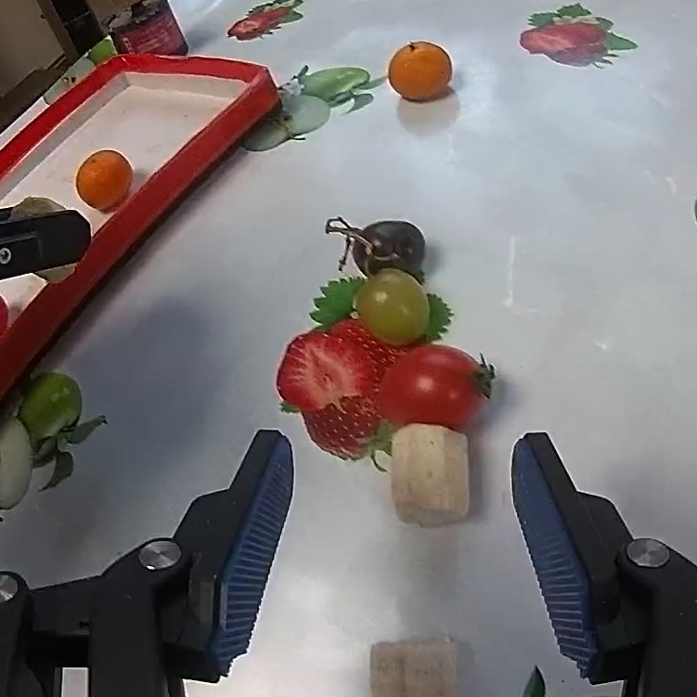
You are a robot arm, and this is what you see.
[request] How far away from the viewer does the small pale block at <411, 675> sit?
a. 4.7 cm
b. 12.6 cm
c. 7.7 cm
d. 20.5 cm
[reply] b
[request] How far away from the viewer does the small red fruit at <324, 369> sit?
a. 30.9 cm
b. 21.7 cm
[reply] b
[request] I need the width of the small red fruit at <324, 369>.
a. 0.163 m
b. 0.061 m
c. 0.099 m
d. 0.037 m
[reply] d
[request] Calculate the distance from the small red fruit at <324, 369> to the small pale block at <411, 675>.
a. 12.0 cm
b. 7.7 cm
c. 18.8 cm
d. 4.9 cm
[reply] a
